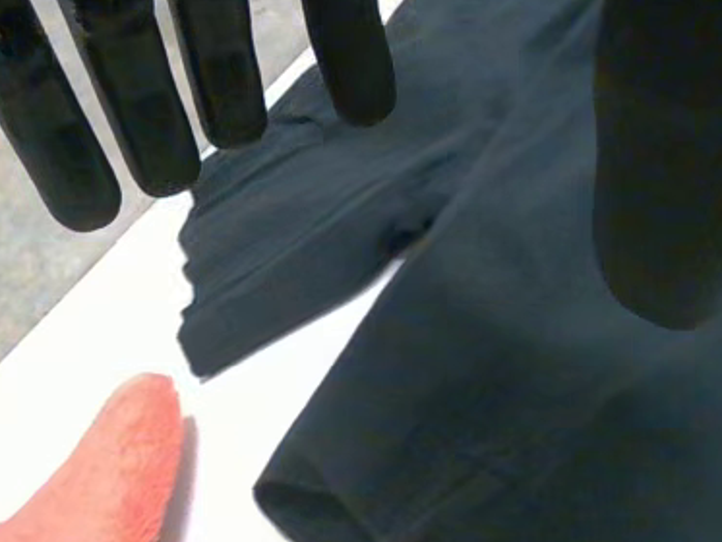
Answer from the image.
Of pixel (285, 301) and pixel (146, 324), the more remote from the camera is pixel (146, 324).
In this image, the depth of pixel (535, 43) is roughly 42 cm.
Comparing how far pixel (231, 386) and pixel (95, 339) are from the camera, the farther is pixel (95, 339).
The depth of pixel (388, 264) is 36 cm.
The distance from the camera to pixel (295, 264) is 39 cm.
